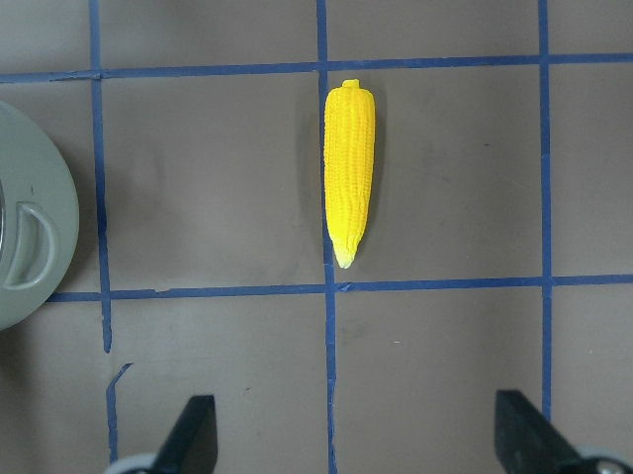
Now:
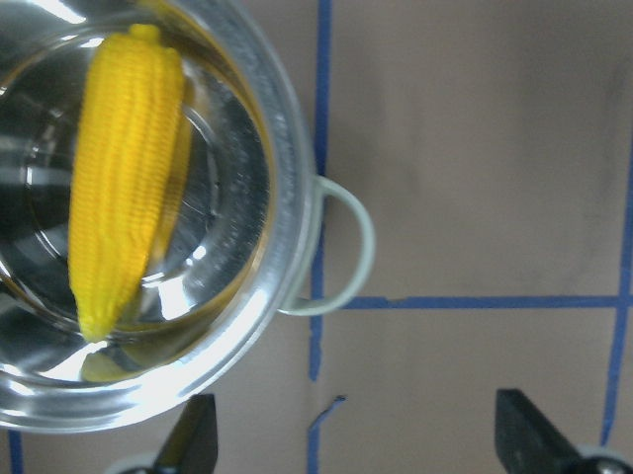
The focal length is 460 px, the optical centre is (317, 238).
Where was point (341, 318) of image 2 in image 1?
[124, 305]
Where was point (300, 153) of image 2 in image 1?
[5, 193]
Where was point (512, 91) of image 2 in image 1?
[231, 140]
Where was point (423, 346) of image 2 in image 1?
[185, 325]
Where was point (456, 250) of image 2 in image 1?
[202, 254]
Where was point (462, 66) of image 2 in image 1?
[194, 125]
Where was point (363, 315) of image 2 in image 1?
[139, 303]
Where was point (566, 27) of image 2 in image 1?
[264, 94]
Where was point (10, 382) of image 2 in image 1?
out of view
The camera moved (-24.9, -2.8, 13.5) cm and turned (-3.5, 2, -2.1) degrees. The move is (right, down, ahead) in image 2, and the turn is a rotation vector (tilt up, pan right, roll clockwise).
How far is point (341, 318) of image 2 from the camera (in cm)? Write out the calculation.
Match in image 1: (124, 305)
Lens distortion: small
Corrected for the turn = (124, 305) rotated by (3.5, -2, 2.1) degrees = (104, 270)
Disparity in x = 104 - 341 = -237 px
Pixels from centre = 104 - 317 = -213 px
Depth = (focal length * move right - pixels from centre * move ahead) / disparity = (460 * (-24.9) - (-213) * 13.5) / (-237) = (-11454 - (-2875.5)) / (-237) = -8578.5 / (-237) = 36.2 cm
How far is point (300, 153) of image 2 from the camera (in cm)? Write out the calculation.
Match in image 1: (5, 193)
Lens distortion: small
Corrected for the turn = (5, 193) rotated by (3.5, -2, 2.1) degrees = (-19, 151)
Disparity in x = -19 - 300 = -319 px
Pixels from centre = -19 - 317 = -336 px
Depth = (focal length * move right - pixels from centre * move ahead) / disparity = (460 * (-24.9) - (-336) * 13.5) / (-319) = (-11454 - (-4536)) / (-319) = -6918 / (-319) = 21.7 cm
